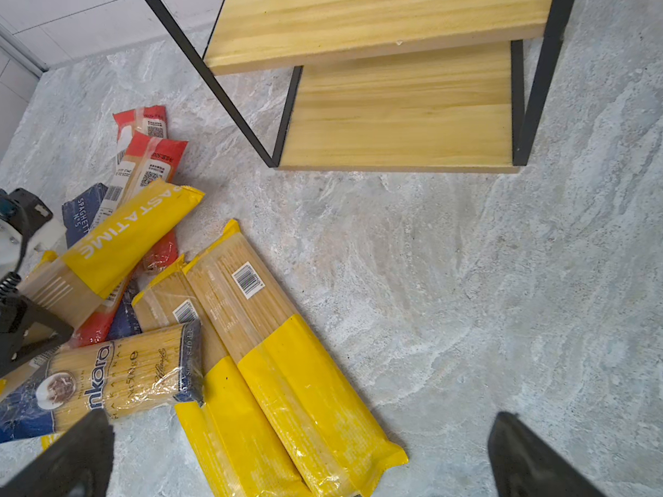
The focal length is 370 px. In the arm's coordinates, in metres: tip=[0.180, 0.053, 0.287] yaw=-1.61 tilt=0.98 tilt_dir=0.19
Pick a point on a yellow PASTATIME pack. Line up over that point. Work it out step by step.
Yellow PASTATIME pack: pixel (127, 239)
Spot straight below the gripper: (409, 423)
Offset right in the picture ≈ -0.313 m
Offset up in the picture ≈ 0.189 m
Picture right, in the arm's axes = (cos(yaw), sin(yaw)) = (cos(-1.61), sin(-1.61)) = (-0.039, -0.999)
Picture up, in the arm's axes = (-sin(yaw), cos(yaw)) = (0.999, -0.039)
Move = offset right · picture right + offset up · picture up = -0.313 · (-0.039, -0.999) + 0.189 · (0.999, -0.039) = (0.201, 0.305) m
Goal = tip + move = (0.180, 0.053) + (0.201, 0.305) = (0.381, 0.358) m
Distance to move = √(0.201² + 0.305²) = 0.365 m
Lined up to begin with (within 0.02 m)? 0.365 ≥ 0.02, so no
